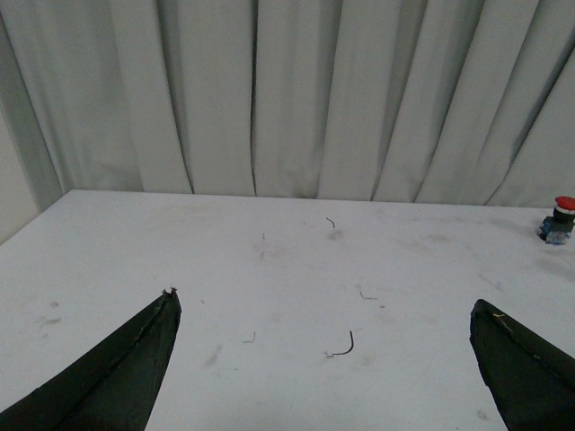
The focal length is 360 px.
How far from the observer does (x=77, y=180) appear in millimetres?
698

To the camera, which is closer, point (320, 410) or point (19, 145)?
point (320, 410)

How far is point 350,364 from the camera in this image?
1.262ft

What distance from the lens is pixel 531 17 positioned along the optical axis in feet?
1.628

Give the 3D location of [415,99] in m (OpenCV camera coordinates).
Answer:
(0.204, -0.194, 0.567)

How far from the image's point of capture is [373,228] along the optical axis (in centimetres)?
62.6

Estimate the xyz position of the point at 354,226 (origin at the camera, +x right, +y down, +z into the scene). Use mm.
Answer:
(117, 10, 629)

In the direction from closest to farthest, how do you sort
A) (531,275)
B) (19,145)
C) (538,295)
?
(538,295), (531,275), (19,145)

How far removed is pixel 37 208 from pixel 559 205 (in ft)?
2.926

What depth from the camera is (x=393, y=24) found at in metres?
0.505

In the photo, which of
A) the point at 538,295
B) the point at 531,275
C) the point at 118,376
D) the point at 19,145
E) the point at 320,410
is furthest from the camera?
the point at 19,145

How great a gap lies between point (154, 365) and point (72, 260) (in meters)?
0.522

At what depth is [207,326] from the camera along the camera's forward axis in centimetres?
42.3

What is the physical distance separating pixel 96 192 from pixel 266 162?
1.138 ft

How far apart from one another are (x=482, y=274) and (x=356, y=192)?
0.264 meters

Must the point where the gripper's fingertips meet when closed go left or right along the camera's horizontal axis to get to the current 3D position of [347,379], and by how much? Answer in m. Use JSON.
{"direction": "right", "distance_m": 0.053}

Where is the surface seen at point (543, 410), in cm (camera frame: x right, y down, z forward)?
(5.4, 4.0, 7.5)

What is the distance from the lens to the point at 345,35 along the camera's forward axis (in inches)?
20.23

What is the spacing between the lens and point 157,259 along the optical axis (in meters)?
0.532

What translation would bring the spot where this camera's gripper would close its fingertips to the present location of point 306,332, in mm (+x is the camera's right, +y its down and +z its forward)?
(14, 110, 319)

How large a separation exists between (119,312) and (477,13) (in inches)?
25.20

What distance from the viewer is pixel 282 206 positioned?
2.228 ft

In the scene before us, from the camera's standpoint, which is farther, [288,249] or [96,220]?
[96,220]

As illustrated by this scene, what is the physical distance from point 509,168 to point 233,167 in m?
0.510

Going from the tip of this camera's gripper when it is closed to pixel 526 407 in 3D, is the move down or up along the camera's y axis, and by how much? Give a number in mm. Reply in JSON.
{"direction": "down", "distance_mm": 20}

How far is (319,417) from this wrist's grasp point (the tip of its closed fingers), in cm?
28.4

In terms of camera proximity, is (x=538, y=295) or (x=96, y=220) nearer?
(x=538, y=295)
